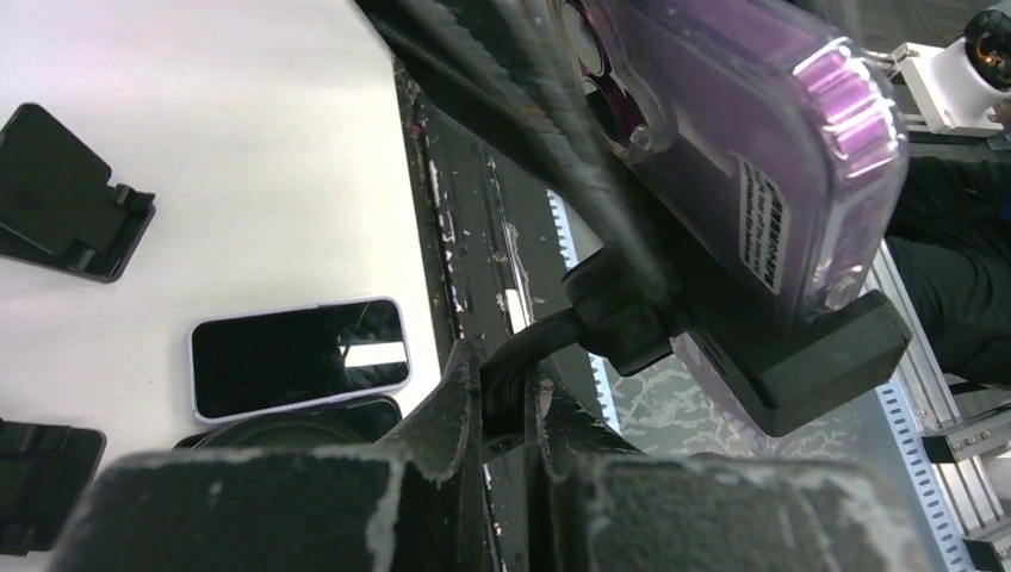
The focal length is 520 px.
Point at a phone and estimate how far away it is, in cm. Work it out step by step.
Location: (299, 358)
Opposite edges: (289, 310), (305, 407)
Size in the image = √((305 − 289)² + (407 − 310)²) = 98 px
Actual size ≈ 7.3 cm
Distance from the camera = focal length × actual size / size in the image = 520 × 7.3 / 98 = 38.7 cm
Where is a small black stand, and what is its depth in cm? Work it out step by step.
Location: (75, 221)
Opposite edges: (16, 259), (96, 156)
Size in the image = √((96 − 16)² + (259 − 156)²) = 130 px
Actual size ≈ 8.9 cm
Distance from the camera = focal length × actual size / size in the image = 520 × 8.9 / 130 = 35.6 cm
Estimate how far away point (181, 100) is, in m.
0.42
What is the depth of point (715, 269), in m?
0.10
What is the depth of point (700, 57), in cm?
7.1
